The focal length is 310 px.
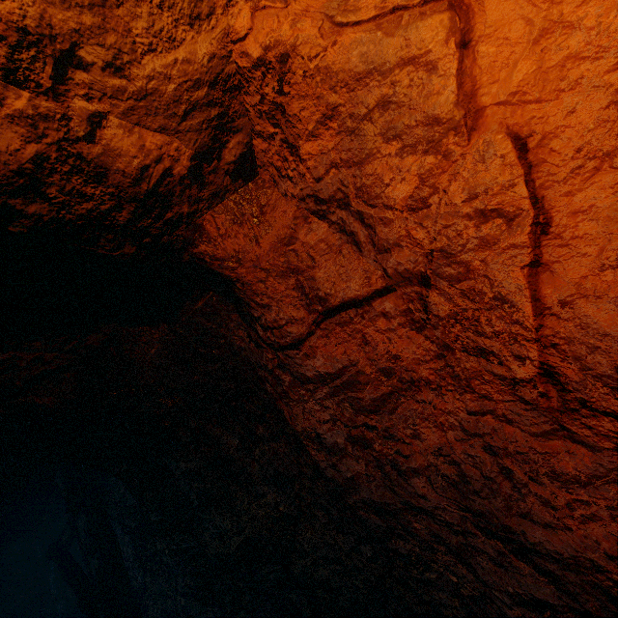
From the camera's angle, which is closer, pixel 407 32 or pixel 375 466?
pixel 407 32

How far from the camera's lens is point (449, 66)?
137cm

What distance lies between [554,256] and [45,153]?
7.64ft

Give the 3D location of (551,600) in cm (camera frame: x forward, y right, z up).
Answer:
(150, 118, -142)

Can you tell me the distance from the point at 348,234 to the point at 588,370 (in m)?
1.36

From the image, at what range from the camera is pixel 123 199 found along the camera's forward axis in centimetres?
174

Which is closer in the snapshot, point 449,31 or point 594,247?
point 594,247

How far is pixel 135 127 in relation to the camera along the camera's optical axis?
63.2 inches

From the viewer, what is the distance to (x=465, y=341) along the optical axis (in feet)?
5.08

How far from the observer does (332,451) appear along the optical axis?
231 centimetres

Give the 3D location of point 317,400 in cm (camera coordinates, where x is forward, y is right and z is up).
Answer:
(229, 6, -68)

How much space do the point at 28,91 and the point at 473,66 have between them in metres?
1.90

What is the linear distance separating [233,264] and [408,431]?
5.22 feet

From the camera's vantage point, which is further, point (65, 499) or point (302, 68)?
point (65, 499)

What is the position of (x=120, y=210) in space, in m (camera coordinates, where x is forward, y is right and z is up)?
(1.77, -1.08, 0.56)

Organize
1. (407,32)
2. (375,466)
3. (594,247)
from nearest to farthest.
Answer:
(594,247) → (407,32) → (375,466)

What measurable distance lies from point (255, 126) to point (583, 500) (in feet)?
8.35

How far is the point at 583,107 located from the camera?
1.19m

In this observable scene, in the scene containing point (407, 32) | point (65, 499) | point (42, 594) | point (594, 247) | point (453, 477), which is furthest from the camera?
point (42, 594)

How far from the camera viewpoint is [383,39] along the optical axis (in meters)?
1.49

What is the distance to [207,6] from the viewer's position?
1438mm

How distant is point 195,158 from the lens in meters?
1.86

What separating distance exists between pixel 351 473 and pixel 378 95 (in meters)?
2.39
